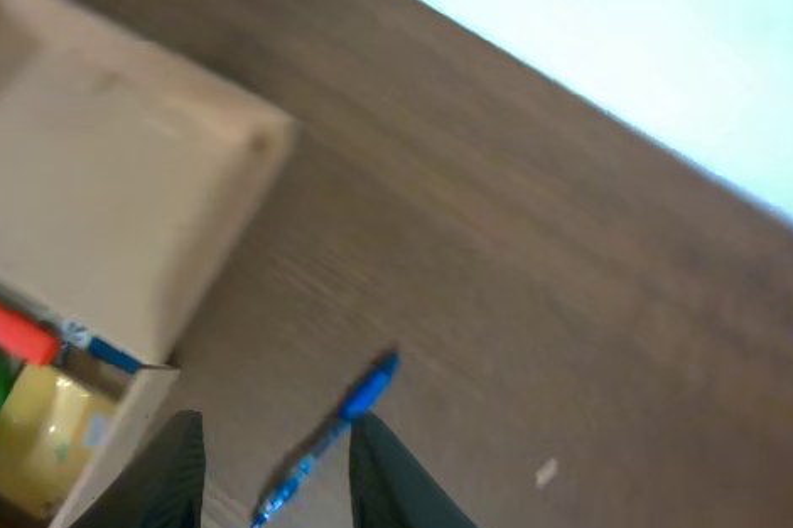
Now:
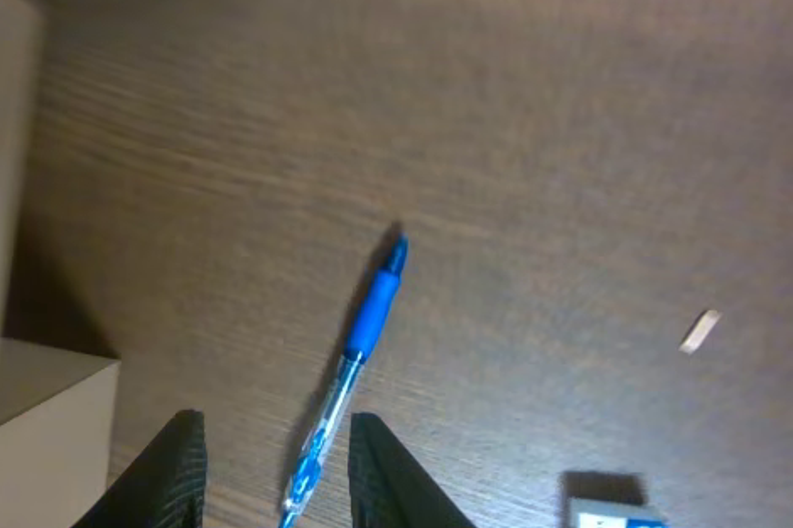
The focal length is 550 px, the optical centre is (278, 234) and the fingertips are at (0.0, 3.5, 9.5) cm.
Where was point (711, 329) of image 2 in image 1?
[553, 473]
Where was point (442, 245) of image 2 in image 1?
[416, 370]
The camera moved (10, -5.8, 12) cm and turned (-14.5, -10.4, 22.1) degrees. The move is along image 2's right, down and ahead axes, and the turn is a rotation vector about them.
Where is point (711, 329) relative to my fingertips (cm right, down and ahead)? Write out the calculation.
Match in image 1: (553, 473)
Lens distortion: small
Corrected for the turn = (553, 473) rotated by (14.5, 10.4, -22.1) degrees = (722, 198)
Disparity in y = 198 - 329 = -131 px
Pixels from centre = 198 - 234 = -36 px
Depth = (focal length * move down - pixels from centre * move ahead) / disparity = (550 * (-5.8) - (-36) * 12) / (-131) = (-3190 - (-432)) / (-131) = -2758 / (-131) = 21.1 cm
Right of the camera ≈ 16.8 cm
Down from the camera ≈ 3.7 cm
Offset = (right, down, depth) - fingertips = (16.8, 3.7, 21.1) - (0.0, 3.5, 9.5) = (16.8, 0.2, 11.6) cm
Between the fingers? no
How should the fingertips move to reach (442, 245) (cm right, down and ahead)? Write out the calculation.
Match in image 1: (416, 370)
Lens distortion: small
Corrected for the turn = (416, 370) rotated by (14.5, 10.4, -22.1) degrees = (540, 151)
Disparity in x = 540 - 442 = 98 px
Pixels from centre = 540 - 278 = 262 px
Depth = (focal length * move right - pixels from centre * move ahead) / disparity = (550 * 10 - 262 * 12) / 98 = (5500 - 3144) / 98 = 2356 / 98 = 24.0 cm
Right of the camera = (x - centre x) * depth / focal length = (442 - 278) * 24.0 / 550 = 7.2 cm
Down from the camera = (y - centre y) * depth / focal length = (245 - 234) * 24.0 / 550 = 0.5 cm
Offset = (right, down, depth) - fingertips = (7.2, 0.5, 24.0) - (0.0, 3.5, 9.5) = (7.2, -3.0, 14.5) cm
Between the fingers? no
